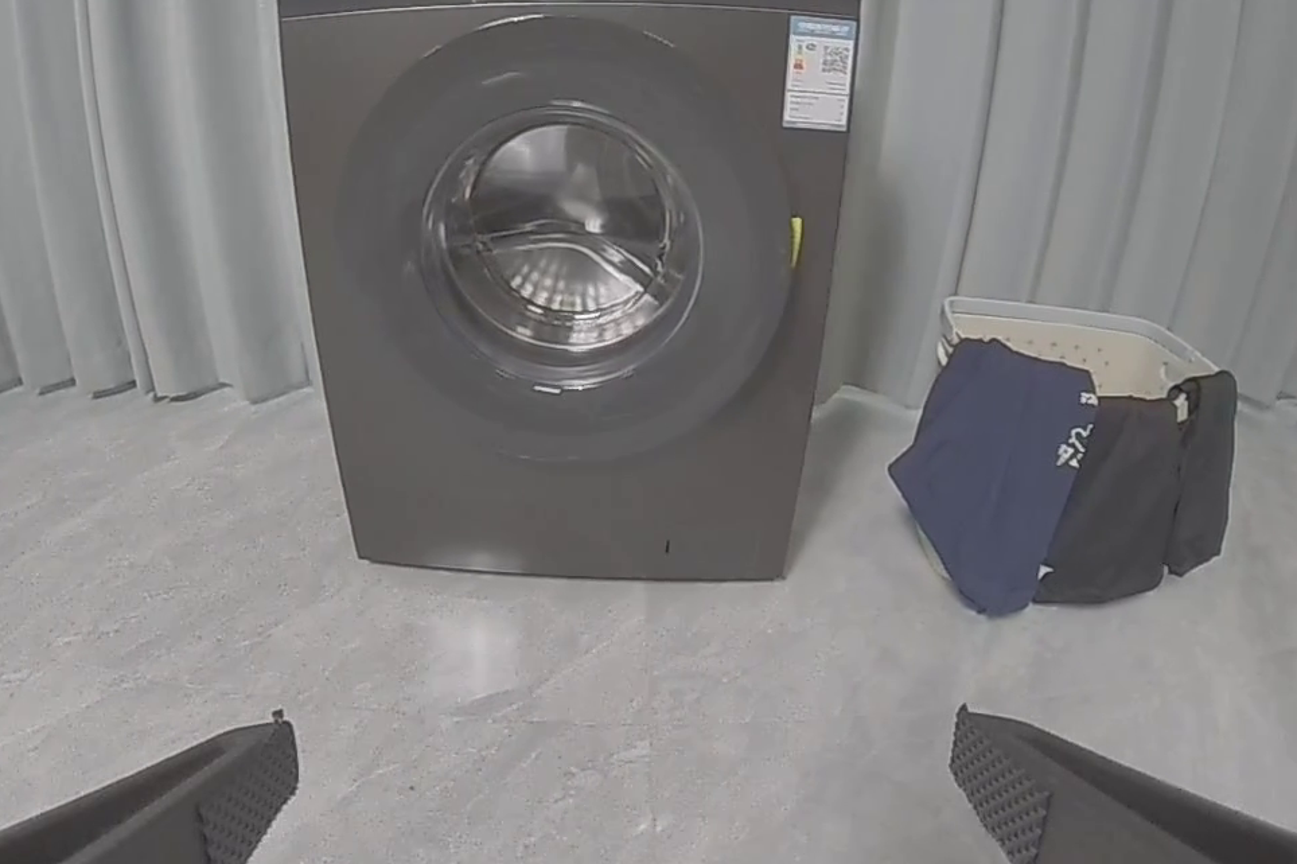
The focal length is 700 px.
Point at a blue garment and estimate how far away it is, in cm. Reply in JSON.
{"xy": [992, 462], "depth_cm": 76.9}
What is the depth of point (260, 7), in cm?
110.5
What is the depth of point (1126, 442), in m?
0.746
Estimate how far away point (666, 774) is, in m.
0.669
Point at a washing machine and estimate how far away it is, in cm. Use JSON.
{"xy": [571, 102], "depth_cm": 64.9}
